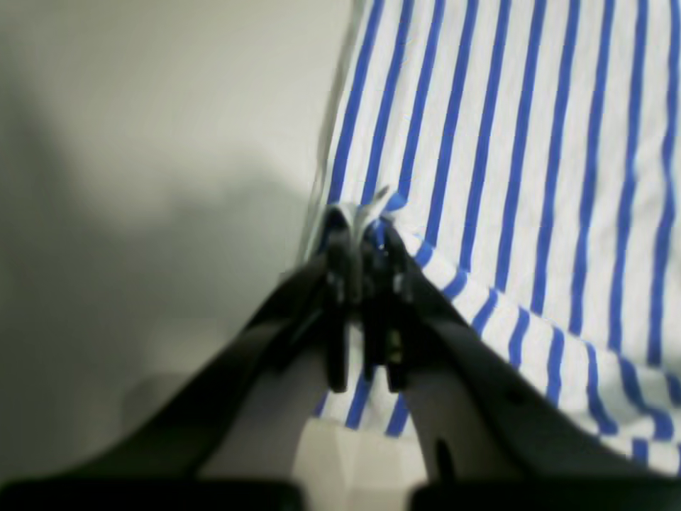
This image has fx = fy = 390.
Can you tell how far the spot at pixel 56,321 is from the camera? Around 7.5 inches.
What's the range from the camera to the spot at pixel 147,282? Around 7.4 inches.
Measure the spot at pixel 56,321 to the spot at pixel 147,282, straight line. Around 1.9 inches.
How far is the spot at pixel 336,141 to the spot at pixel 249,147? Around 1.7 inches.
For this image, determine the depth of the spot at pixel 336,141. Around 7.4 inches.
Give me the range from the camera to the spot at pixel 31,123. Around 8.3 inches.
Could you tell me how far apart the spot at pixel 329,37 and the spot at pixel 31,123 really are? Around 6.4 inches.
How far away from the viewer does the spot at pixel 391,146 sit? Around 7.3 inches.
